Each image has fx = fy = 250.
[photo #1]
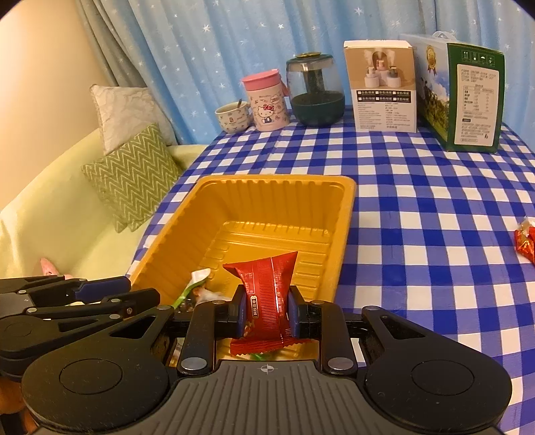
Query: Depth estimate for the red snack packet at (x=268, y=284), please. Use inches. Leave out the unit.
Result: 5.4
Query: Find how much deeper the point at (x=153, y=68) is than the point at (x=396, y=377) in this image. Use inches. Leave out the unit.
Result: 36.4
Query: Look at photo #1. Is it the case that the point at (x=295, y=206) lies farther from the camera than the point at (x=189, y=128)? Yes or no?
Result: no
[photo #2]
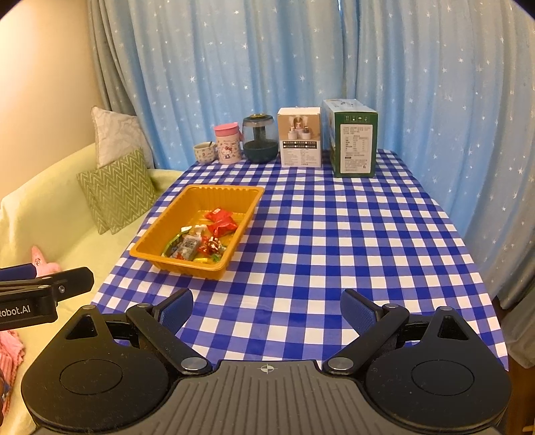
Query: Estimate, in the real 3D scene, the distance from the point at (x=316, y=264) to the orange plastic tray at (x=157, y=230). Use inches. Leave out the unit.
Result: 13.8
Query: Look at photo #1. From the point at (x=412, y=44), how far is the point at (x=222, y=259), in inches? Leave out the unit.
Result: 22.4
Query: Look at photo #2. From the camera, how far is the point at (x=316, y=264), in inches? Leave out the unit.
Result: 18.6
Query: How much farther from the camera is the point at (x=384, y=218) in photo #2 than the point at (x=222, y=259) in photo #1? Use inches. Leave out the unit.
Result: 9.0
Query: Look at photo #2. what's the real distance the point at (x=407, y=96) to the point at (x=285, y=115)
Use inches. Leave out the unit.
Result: 20.4
